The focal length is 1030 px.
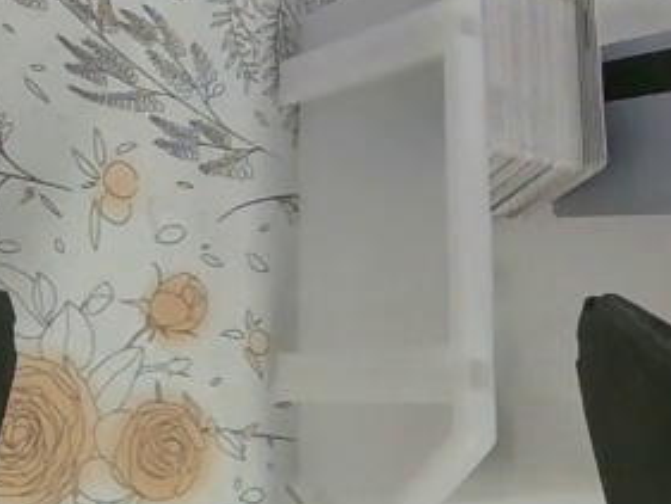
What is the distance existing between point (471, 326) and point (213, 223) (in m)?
0.088

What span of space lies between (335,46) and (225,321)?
8.7cm

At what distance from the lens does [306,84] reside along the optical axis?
0.316 m

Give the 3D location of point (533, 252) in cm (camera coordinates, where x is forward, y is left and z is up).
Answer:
(38.0, -7.3, 0.0)

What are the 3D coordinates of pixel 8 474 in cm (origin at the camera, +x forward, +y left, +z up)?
(25.3, 8.0, -5.4)

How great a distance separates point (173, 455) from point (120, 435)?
0.017 metres

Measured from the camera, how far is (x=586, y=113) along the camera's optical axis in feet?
1.002

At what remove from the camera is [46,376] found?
0.859 feet

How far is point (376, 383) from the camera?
0.276m

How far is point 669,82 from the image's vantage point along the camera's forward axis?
0.295m

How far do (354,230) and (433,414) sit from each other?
66 millimetres

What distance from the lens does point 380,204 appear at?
0.953 ft

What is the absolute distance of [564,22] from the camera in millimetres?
299

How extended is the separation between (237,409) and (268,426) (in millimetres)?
12

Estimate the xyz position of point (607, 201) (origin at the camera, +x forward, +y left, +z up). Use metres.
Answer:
(0.312, -0.082, 0.015)

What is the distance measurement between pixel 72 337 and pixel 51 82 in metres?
0.068

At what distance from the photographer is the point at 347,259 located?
300 millimetres

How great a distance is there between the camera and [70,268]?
268 mm
